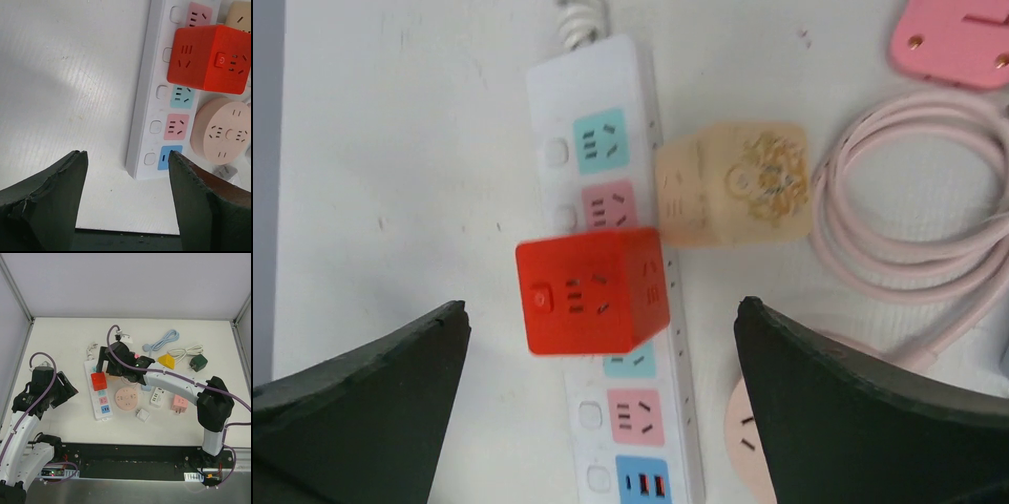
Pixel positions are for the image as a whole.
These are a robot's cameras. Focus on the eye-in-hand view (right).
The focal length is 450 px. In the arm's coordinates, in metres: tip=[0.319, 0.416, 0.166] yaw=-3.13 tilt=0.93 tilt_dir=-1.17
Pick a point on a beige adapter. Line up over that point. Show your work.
Beige adapter: pixel (732, 184)
Where the gripper would land: (716, 273)
Gap right in the image ≈ 0.026 m
Gap up in the image ≈ 0.046 m
Image right, in the arm's axes = (cos(yaw), sin(yaw)) = (cos(-3.13), sin(-3.13)) = (-1.000, -0.012)
Image up, in the arm's axes = (-sin(yaw), cos(yaw)) = (0.012, -1.000)
Move = gap right · image right + gap up · image up = 0.026 · (-1.000, -0.012) + 0.046 · (0.012, -1.000) = (-0.025, -0.046) m
Goal = tip + move = (0.319, 0.416) + (-0.025, -0.046) = (0.294, 0.370) m
Distance to move = √((-0.025)² + (-0.046)²) = 0.052 m
Already lined up (within 0.02 m)? 0.052 ≥ 0.02, so no
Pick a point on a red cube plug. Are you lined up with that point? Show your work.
Red cube plug: pixel (591, 291)
Where the gripper would land: (716, 273)
Gap right in the image ≈ -0.037 m
Gap up in the image ≈ -0.003 m
Image right, in the arm's axes = (cos(yaw), sin(yaw)) = (cos(-3.13), sin(-3.13)) = (-1.000, -0.012)
Image up, in the arm's axes = (-sin(yaw), cos(yaw)) = (0.012, -1.000)
Move = gap right · image right + gap up · image up = -0.037 · (-1.000, -0.012) + (-0.003) · (0.012, -1.000) = (0.037, 0.003) m
Goal = tip + move = (0.319, 0.416) + (0.037, 0.003) = (0.356, 0.419) m
Distance to move = √(0.037² + 0.003²) = 0.037 m
Lined up (within 0.02 m)? 0.037 ≥ 0.02, so no
